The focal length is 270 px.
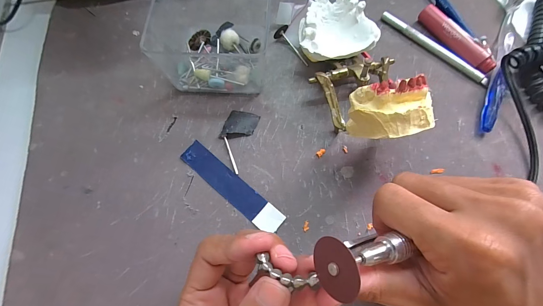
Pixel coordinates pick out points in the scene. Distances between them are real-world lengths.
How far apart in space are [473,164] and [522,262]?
0.143 meters

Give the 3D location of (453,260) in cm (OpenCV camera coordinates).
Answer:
(7.8, 4.6, 11.5)

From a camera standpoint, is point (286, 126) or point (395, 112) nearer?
point (395, 112)

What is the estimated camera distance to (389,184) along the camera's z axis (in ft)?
0.476

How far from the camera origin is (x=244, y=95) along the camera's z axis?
0.258 m

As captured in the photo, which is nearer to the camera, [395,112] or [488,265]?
[488,265]

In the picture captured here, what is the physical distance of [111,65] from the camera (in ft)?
0.894

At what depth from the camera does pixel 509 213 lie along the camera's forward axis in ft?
0.376

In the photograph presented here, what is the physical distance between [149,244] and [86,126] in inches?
4.96

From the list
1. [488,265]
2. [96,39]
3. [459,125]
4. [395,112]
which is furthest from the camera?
[96,39]

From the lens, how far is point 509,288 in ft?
0.366

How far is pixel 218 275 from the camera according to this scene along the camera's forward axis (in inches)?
6.15

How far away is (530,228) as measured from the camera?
4.36 inches

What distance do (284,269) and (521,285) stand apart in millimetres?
99

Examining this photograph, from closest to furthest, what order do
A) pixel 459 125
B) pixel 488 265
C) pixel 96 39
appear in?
pixel 488 265 → pixel 459 125 → pixel 96 39

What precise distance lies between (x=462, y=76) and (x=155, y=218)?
1.009 feet

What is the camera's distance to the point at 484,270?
108 millimetres

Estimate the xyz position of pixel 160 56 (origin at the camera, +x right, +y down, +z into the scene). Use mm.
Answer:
(-92, -81, 225)

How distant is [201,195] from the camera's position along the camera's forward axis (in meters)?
0.224

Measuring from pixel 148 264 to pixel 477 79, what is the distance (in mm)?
331

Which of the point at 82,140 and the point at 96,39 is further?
the point at 96,39

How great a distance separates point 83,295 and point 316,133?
0.223 meters

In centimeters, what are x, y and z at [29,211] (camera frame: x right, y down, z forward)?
(-19.9, 4.8, 22.1)
